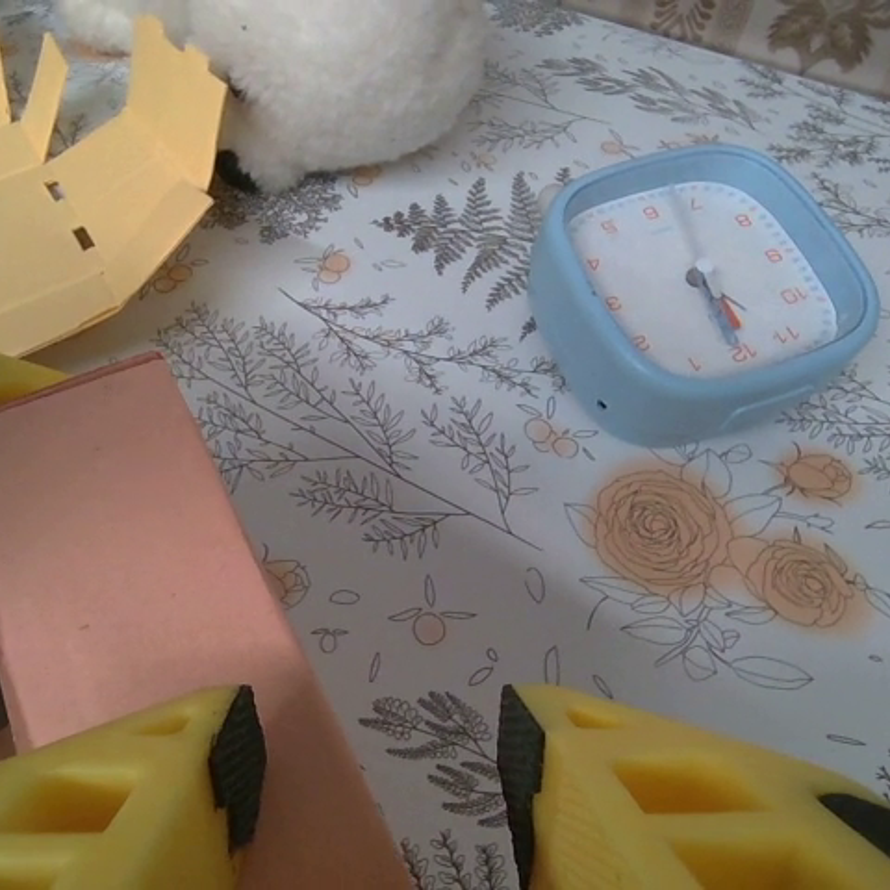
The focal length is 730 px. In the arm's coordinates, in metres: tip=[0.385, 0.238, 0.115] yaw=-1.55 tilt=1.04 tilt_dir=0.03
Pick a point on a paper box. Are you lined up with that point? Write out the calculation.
Paper box: pixel (125, 559)
Spot straight below the gripper: (384, 825)
Gap right in the picture ≈ -0.037 m
Gap up in the picture ≈ 0.025 m
Picture right, in the arm's axes = (cos(yaw), sin(yaw)) = (cos(-1.55), sin(-1.55)) = (0.021, -1.000)
Picture up, in the arm's axes = (-sin(yaw), cos(yaw)) = (1.000, 0.021)
Move = gap right × picture right + gap up × picture up = -0.037 × (0.021, -1.000) + 0.025 × (1.000, 0.021) = (0.024, 0.038) m
Target = tip + move = (0.385, 0.238) + (0.024, 0.038) = (0.409, 0.276) m
Length of the move = √(0.024² + 0.038²) = 0.045 m
Lined up (within 0.02 m)? 0.045 ≥ 0.02, so no
